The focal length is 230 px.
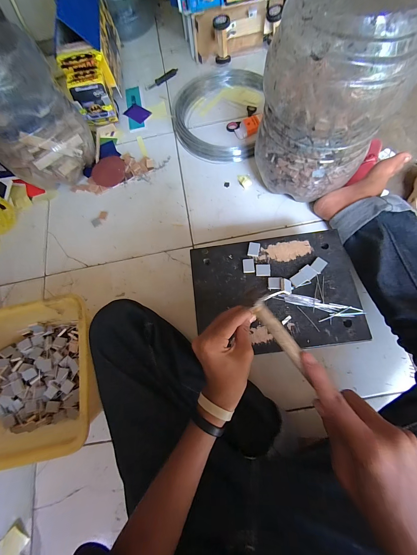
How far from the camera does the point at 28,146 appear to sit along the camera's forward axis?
0.540 meters

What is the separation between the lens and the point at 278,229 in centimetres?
58.7

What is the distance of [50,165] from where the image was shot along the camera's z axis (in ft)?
1.927

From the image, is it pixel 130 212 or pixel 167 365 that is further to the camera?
pixel 130 212

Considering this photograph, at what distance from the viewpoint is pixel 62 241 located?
63.0cm

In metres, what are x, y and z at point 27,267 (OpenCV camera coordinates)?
(-0.469, -0.025, 0.608)

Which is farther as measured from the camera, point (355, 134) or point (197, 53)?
point (197, 53)

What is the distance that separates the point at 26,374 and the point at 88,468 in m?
0.230

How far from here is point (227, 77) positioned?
2.247 ft

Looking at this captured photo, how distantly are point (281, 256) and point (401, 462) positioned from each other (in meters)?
0.302

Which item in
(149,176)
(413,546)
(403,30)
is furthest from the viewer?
(149,176)

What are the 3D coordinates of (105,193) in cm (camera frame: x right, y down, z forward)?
(-29.2, -24.0, 66.6)

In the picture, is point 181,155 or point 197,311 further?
point 181,155

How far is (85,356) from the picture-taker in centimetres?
41.1

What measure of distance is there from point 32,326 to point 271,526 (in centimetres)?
55.6

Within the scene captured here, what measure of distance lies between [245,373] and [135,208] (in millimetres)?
523

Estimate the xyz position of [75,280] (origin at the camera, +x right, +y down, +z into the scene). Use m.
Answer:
(-0.335, 0.009, 0.589)

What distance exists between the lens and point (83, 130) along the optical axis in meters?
0.617

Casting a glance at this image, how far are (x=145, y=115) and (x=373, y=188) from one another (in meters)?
0.693

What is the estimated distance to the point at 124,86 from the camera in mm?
787

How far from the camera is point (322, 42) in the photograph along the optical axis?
1.027 feet

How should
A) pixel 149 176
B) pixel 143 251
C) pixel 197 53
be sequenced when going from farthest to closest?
pixel 197 53
pixel 149 176
pixel 143 251

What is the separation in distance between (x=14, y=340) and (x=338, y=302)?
0.677 meters
